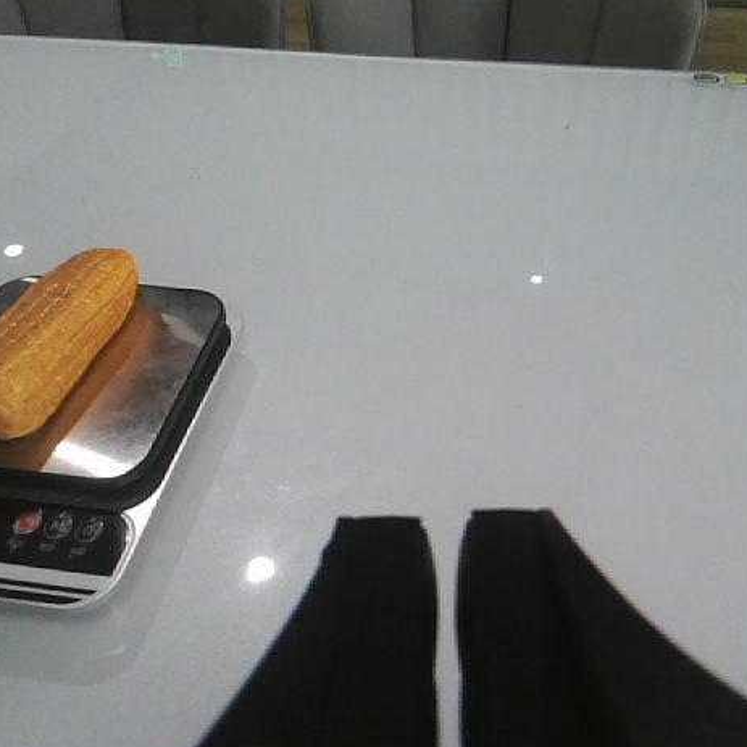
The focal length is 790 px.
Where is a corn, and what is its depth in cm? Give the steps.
Position in the image: (4, 386)
Opposite edges: (11, 308), (79, 376)
Size in the image = √((79 - 11)² + (376 - 308)²) = 96 px
True size ≈ 4.6 cm
Depth = focal length · true size / size in the image = 790 · 4.6 / 96 = 37.9 cm
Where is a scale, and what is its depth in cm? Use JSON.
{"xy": [36, 520], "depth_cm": 36.4}
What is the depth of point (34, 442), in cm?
38.1
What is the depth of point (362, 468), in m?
0.418
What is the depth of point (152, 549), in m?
0.381
